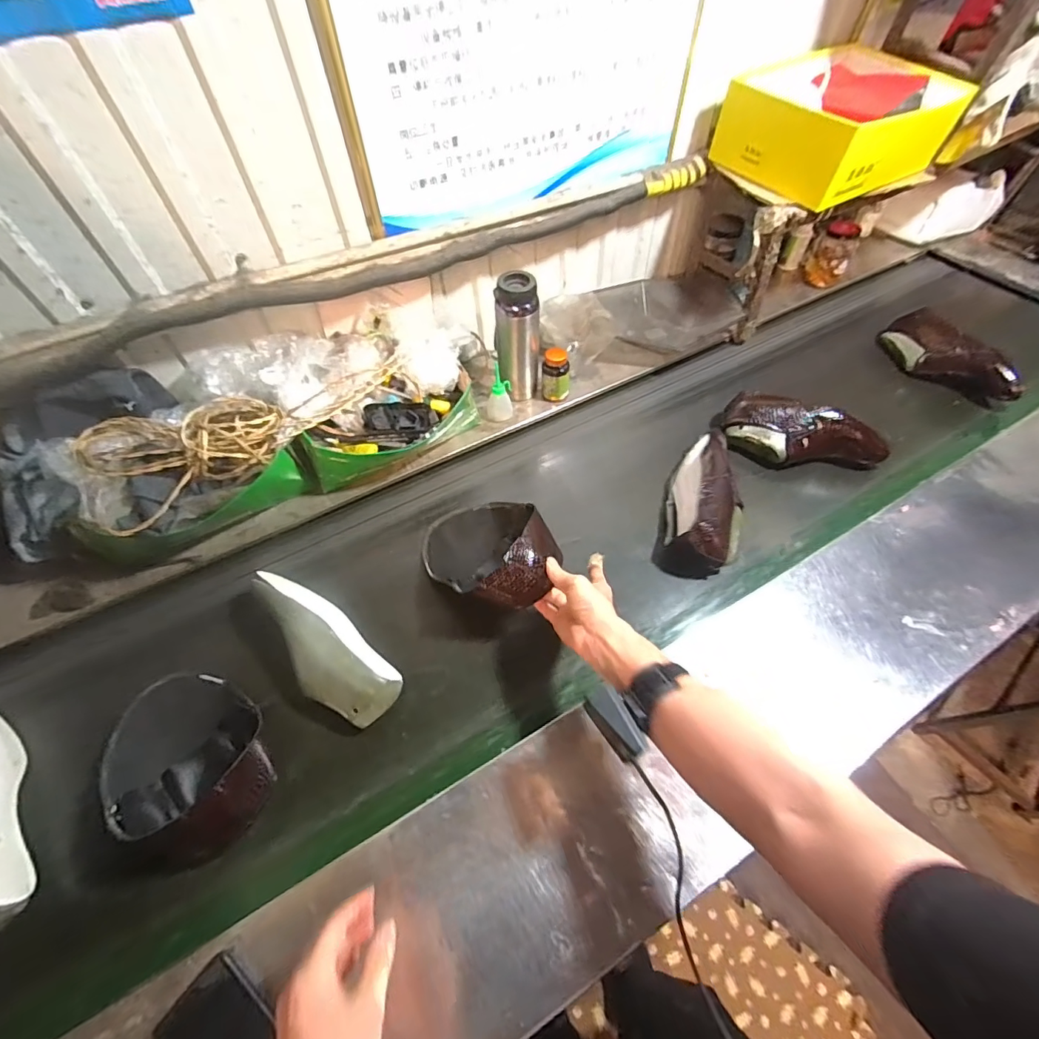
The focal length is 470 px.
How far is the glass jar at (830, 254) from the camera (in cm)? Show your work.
Edges: (848, 218), (814, 288)
Real size ≈ 17.6 cm
Size in the image = √((848 − 814)² + (288 − 218)²) = 78 px
Depth = focal length × real size ÷ size in the image = 470 × 17.6 ÷ 78 = 106.1 cm
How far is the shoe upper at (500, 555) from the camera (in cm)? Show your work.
Edges: (421, 555), (562, 555)
Real size ≈ 21.2 cm
Size in the image = 562 − 421 = 141 px
Depth = focal length × real size ÷ size in the image = 470 × 21.2 ÷ 141 = 70.7 cm
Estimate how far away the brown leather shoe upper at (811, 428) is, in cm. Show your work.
Edges: (713, 419), (888, 456)
Real size ≈ 32.7 cm
Size in the image = √((888 − 713)² + (456 − 419)²) = 179 px
Depth = focal length × real size ÷ size in the image = 470 × 32.7 ÷ 179 = 85.9 cm
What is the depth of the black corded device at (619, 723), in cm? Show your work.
Edges: (593, 689), (640, 757)
Real size ≈ 8.0 cm
Size in the image = √((640 − 593)² + (757 − 689)²) = 83 px
Depth = focal length × real size ÷ size in the image = 470 × 8.0 ÷ 83 = 45.3 cm
